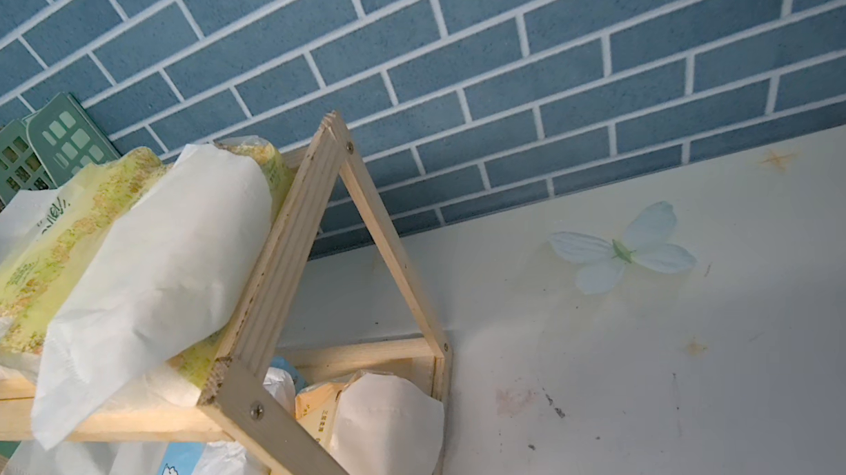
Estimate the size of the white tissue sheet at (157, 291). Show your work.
True size ≈ 12.8 cm
Edges: (69, 433), (242, 156)
Size in the image = sqrt((242 - 69)^2 + (433 - 156)^2) = 327 px
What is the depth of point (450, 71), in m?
0.442
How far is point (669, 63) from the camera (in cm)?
40.8
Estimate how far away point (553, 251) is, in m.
0.448
